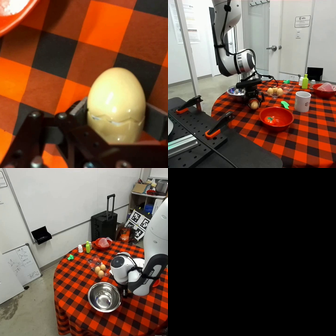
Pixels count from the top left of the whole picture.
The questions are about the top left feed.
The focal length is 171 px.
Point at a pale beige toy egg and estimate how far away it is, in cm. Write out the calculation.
Pixel: (116, 93)
Edges: (86, 105), (145, 105)
Size in pixels = 145 - 86 = 59 px
True size ~ 4.8 cm
Distance from the camera = focal length * true size / size in pixels = 171 * 4.8 / 59 = 13.9 cm
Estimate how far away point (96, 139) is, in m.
0.091
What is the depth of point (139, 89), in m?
0.139
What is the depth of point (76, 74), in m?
0.184
